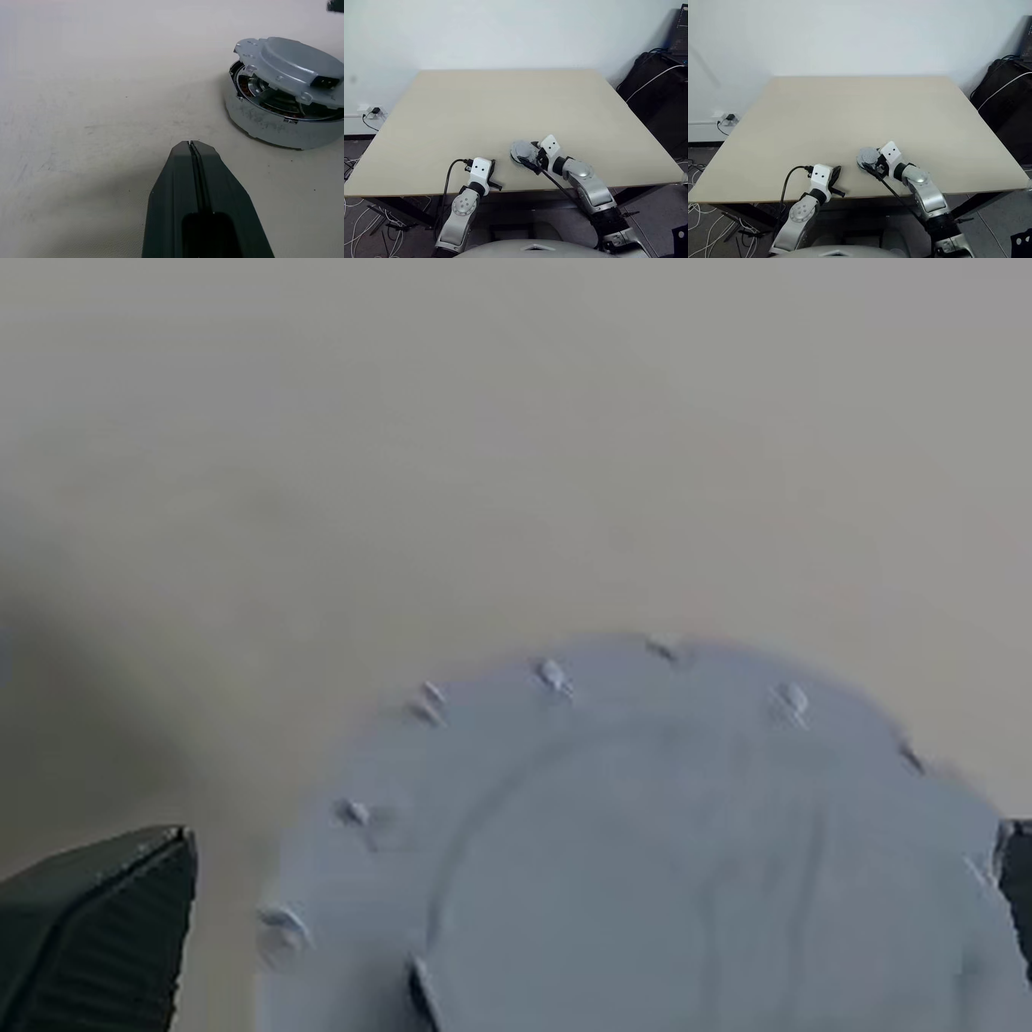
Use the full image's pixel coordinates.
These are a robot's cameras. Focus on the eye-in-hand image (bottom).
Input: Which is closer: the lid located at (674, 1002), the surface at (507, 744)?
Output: the lid located at (674, 1002)
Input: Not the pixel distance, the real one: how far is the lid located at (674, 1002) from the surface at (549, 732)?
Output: around 4.0 centimetres
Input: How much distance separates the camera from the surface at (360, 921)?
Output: around 13.6 centimetres
